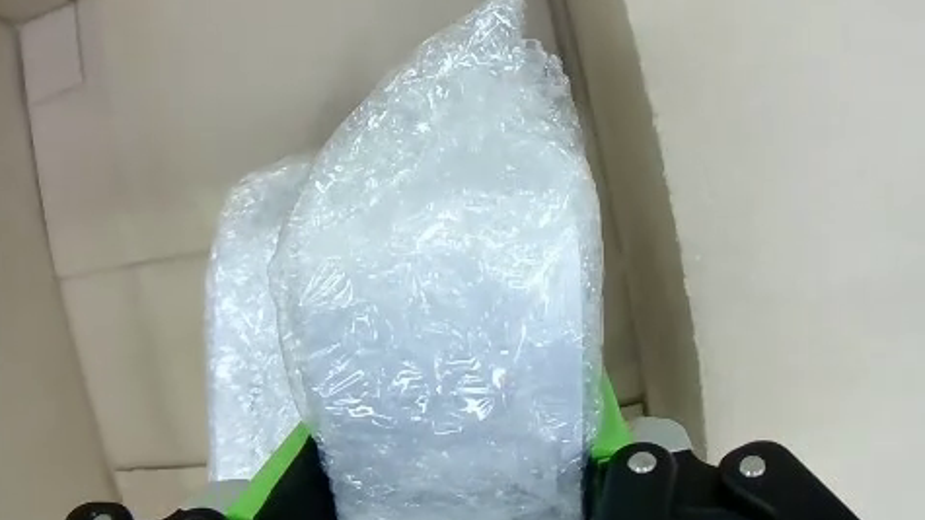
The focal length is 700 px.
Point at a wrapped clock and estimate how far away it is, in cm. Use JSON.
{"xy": [443, 277], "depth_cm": 11.3}
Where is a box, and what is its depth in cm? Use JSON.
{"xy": [269, 4], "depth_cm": 27.6}
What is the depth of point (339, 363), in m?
0.12
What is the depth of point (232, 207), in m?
0.21
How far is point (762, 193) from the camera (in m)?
0.15
